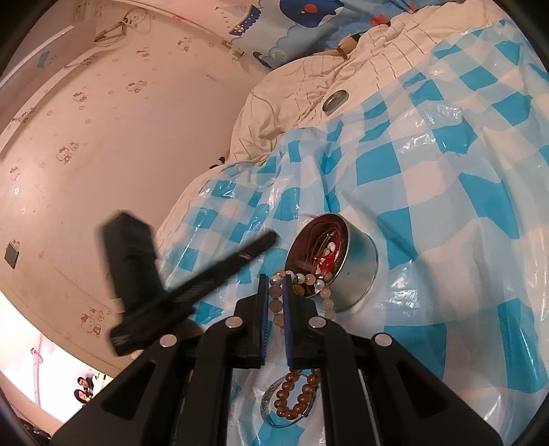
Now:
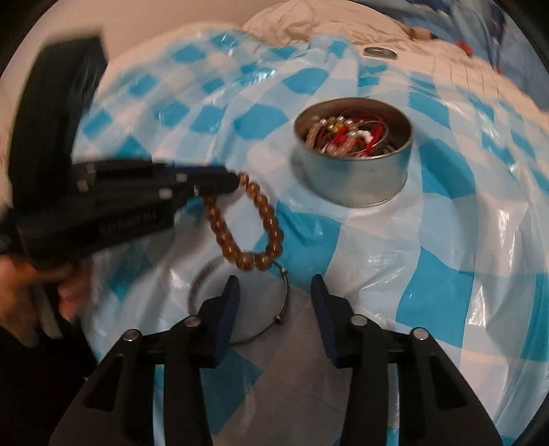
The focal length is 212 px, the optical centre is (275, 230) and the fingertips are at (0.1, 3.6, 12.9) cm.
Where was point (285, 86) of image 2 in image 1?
[278, 220]
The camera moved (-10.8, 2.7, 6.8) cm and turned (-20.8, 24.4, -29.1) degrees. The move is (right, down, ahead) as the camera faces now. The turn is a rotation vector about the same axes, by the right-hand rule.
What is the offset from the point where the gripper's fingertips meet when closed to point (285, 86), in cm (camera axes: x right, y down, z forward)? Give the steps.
Match in image 1: (278, 220)
Lens distortion: large, but it mostly cancels out here
With the camera's turn undone = (278, 220) rotated by (20.8, -24.4, 29.1) degrees = (209, 113)
Shift in x = 209 - 285 = -76 px
Pixels from centre = 209 - 275 = -66 px
Depth = (focal length * move right - pixels from centre * move ahead) / shift = (212 * (-10.8) - (-66) * 6.8) / (-76) = (-2289.6 - (-448.8)) / (-76) = -1840.8 / (-76) = 24.2 cm
Right of the camera ~ 1.3 cm
Down from the camera ~ -19.7 cm
From the fingertips = (right, down, depth) - fingertips = (1.3, -19.7, 24.2) - (0.1, 3.6, 12.9) = (1.2, -23.3, 11.3) cm
Between the fingers? no
